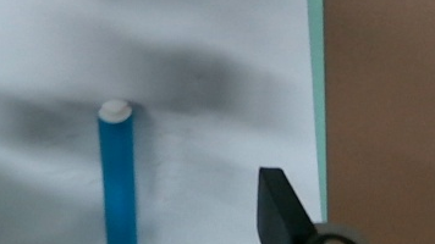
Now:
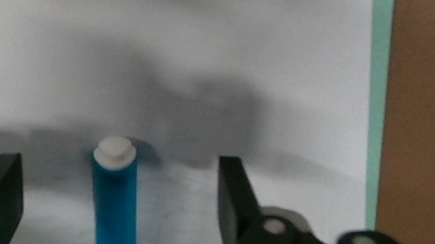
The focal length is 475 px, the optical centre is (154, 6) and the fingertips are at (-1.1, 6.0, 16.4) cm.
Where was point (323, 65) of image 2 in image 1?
[272, 36]
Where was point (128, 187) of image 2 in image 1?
[127, 141]
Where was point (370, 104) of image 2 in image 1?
[312, 68]
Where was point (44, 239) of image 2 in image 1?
[61, 188]
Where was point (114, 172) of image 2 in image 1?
[115, 125]
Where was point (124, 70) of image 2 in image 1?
[117, 44]
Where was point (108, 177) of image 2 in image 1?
[110, 130]
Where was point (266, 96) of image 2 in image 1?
[230, 63]
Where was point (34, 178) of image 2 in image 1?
[50, 137]
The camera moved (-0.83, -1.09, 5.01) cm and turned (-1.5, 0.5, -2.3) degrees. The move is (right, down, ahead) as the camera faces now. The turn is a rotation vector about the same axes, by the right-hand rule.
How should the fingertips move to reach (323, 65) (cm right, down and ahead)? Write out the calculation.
Match in image 1: (272, 36)
Lens distortion: small
With the camera's turn undone = (272, 36) rotated by (1.5, -0.5, 2.3) degrees = (266, 28)
Parallax in x = 266 - 323 = -57 px
Pixels from centre = 266 - 154 = 112 px
Depth = (focal length * move right - pixels from centre * move ahead) / parallax = (475 * (-0.83) - 112 * 5.01) / (-57) = (-394.25 - 561.12) / (-57) = -955.37 / (-57) = 16.8 cm
Right of the camera = (x - centre x) * depth / focal length = (323 - 154) * 16.8 / 475 = 6.0 cm
Down from the camera = (y - centre y) * depth / focal length = (65 - 6) * 16.8 / 475 = 2.1 cm
Offset = (right, down, depth) - fingertips = (6.0, 2.1, 16.8) - (-1.1, 6.0, 16.4) = (7.1, -3.9, 0.4) cm
Would the fingertips close on that exact spot? no
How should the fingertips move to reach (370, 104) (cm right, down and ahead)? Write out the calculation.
Match in image 1: (312, 68)
Lens distortion: small
With the camera's turn undone = (312, 68) rotated by (1.5, -0.5, 2.3) degrees = (305, 61)
Parallax in x = 305 - 370 = -65 px
Pixels from centre = 305 - 154 = 151 px
Depth = (focal length * move right - pixels from centre * move ahead) / parallax = (475 * (-0.83) - 151 * 5.01) / (-65) = (-394.25 - 756.51) / (-65) = -1150.76 / (-65) = 17.7 cm
Right of the camera = (x - centre x) * depth / focal length = (370 - 154) * 17.7 / 475 = 8.0 cm
Down from the camera = (y - centre y) * depth / focal length = (104 - 6) * 17.7 / 475 = 3.7 cm
Offset = (right, down, depth) - fingertips = (8.0, 3.7, 17.7) - (-1.1, 6.0, 16.4) = (9.1, -2.3, 1.3) cm
Would the fingertips close on that exact spot? no
